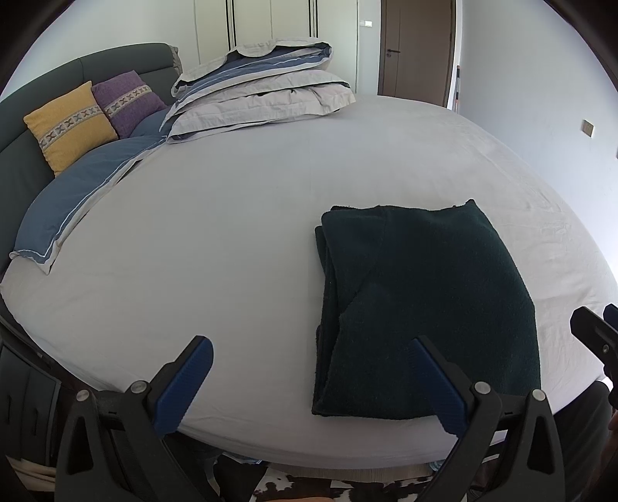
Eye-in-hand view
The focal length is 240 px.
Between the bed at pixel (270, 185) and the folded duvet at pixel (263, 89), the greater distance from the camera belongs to the folded duvet.
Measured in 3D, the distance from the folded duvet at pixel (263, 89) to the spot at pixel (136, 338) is 32.6 inches.
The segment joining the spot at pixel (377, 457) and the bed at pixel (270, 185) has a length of 16.2 inches.
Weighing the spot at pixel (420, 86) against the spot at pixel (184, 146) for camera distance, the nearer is the spot at pixel (184, 146).
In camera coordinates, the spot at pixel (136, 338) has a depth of 8.2 inches.
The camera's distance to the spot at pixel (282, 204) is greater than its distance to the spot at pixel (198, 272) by 3.3 inches.
